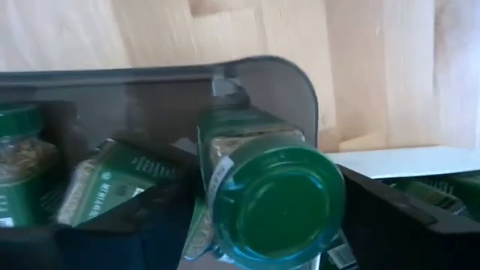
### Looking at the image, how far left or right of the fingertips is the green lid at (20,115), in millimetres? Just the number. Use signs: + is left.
134

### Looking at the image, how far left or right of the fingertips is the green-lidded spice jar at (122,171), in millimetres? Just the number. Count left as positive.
75

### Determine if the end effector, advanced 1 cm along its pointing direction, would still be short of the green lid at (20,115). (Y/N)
Y

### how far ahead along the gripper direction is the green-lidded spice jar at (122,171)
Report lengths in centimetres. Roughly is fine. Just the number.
2

